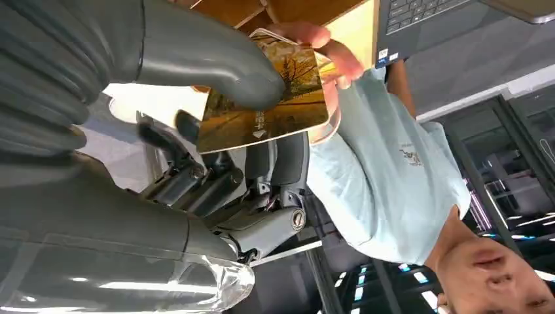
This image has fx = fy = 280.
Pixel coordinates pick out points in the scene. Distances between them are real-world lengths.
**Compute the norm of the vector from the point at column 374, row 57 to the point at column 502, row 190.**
It comes to 11.7 feet.

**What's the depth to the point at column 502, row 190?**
The depth is 10.3 feet.

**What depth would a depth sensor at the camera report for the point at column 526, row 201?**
10.1 feet, roughly.

